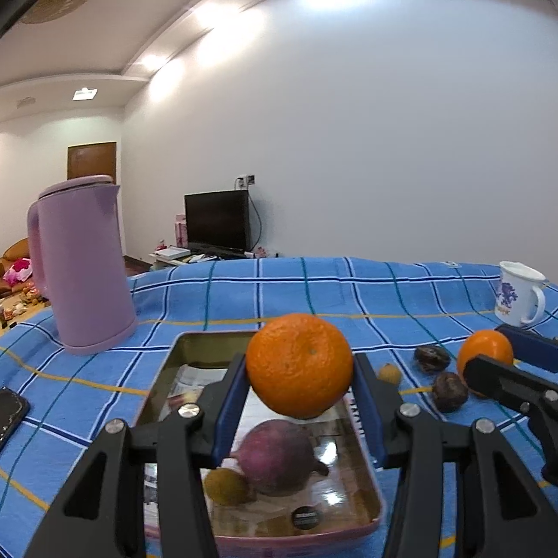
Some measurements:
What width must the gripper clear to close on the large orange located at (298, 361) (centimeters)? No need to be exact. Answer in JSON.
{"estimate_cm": 4}
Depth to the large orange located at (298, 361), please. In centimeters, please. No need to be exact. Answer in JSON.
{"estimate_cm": 10}
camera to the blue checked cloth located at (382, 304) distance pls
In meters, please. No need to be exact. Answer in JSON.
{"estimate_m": 0.40}
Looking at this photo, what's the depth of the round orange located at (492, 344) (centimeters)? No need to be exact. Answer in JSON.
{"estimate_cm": 11}
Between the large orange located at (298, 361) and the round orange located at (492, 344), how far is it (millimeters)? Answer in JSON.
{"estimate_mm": 101}
